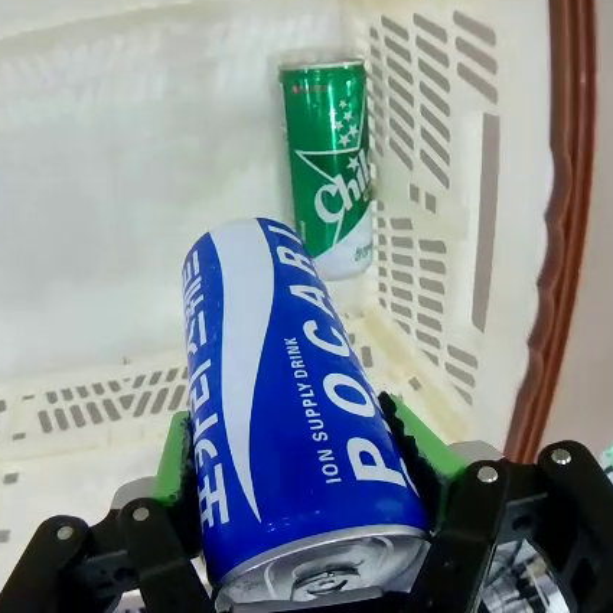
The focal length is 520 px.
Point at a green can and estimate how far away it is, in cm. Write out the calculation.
Position in the image: (332, 166)
Endpoints: (290, 174), (372, 166)
Size in the image = √((372 − 290)² + (174 − 166)²) = 82 px
True size ≈ 4.9 cm
Depth = focal length × true size / size in the image = 520 × 4.9 / 82 = 31.1 cm
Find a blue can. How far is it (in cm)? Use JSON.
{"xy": [286, 413], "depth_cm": 11.0}
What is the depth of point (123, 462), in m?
0.277
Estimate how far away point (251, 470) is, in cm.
10.1
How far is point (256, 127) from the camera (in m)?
0.324
